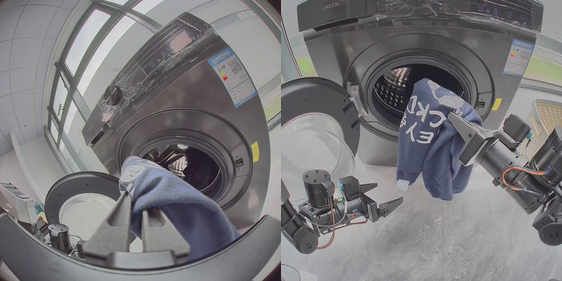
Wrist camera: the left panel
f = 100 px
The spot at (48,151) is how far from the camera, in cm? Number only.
260.4
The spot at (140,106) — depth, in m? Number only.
0.229
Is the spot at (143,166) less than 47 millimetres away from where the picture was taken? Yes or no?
No.
